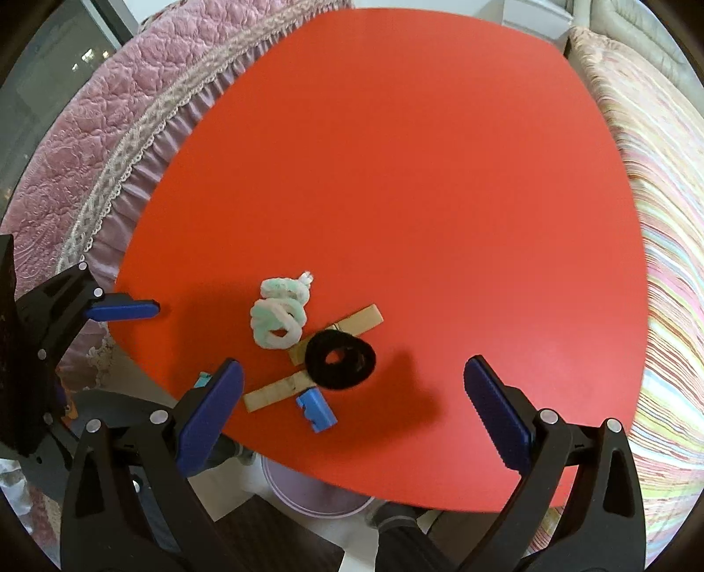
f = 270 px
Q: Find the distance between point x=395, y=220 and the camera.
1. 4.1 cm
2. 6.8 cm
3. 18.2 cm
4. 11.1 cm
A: 3
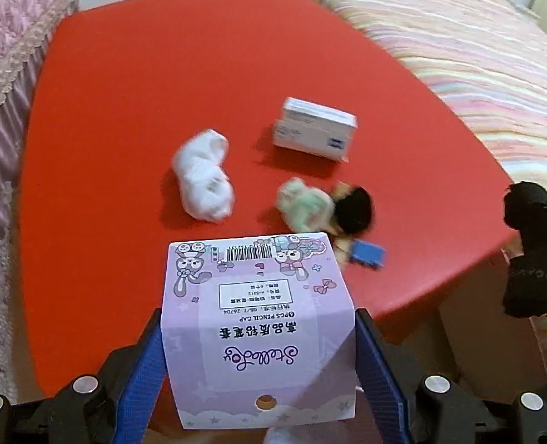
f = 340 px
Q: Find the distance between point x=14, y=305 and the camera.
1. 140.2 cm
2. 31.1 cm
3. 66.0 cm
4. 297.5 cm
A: 2
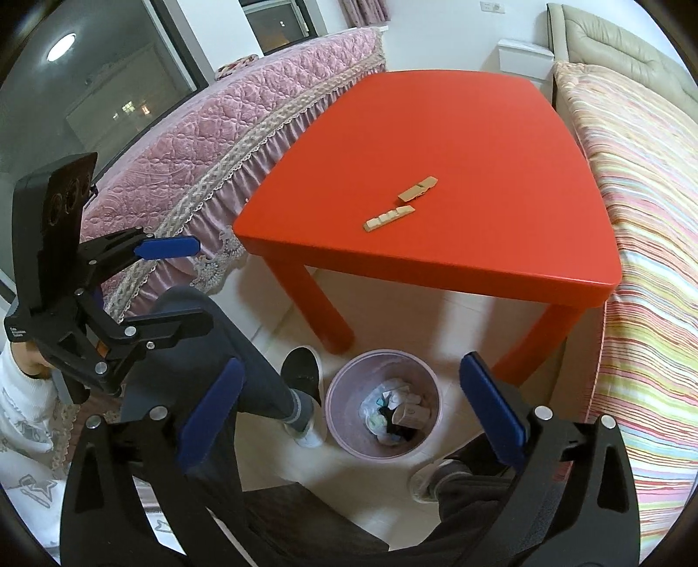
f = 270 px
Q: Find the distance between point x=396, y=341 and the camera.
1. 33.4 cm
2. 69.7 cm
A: 2
